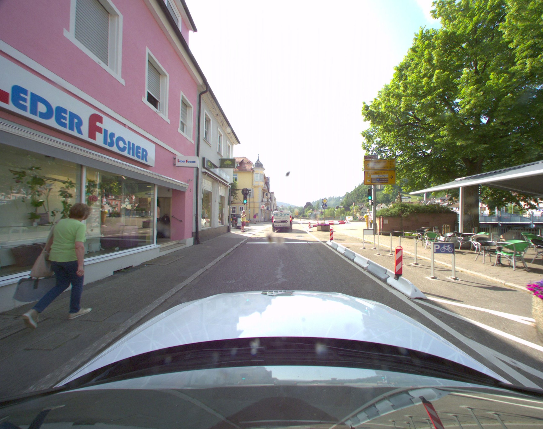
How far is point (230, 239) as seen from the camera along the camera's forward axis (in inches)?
472

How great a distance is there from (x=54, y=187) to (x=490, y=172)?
14014 millimetres

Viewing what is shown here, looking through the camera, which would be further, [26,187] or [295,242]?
[295,242]

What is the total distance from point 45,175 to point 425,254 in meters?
11.2

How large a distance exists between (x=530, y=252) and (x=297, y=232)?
12.2m

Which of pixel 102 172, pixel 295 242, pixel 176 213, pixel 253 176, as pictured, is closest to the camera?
pixel 102 172

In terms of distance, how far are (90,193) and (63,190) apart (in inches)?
38.5

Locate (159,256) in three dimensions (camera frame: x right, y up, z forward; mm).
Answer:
(-3839, -1417, 6745)

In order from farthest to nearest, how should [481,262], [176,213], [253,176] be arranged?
[253,176], [176,213], [481,262]

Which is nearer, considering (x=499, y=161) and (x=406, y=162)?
(x=499, y=161)

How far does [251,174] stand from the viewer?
138 feet

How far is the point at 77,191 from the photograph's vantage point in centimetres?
427

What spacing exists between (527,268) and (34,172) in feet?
41.2

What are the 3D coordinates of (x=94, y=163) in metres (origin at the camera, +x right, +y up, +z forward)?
(-3.89, 1.06, 4.36)

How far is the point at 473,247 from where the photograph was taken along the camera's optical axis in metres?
9.51

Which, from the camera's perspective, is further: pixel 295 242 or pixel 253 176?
pixel 253 176

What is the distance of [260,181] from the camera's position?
41570 millimetres

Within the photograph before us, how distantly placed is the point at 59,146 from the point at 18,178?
1204mm

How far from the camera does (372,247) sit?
9.15 metres

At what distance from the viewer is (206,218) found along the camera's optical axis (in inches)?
476

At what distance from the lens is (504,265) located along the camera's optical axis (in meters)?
6.24

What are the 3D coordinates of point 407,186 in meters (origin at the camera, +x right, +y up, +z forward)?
(11.03, 2.21, 16.95)

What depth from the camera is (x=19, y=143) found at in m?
3.12
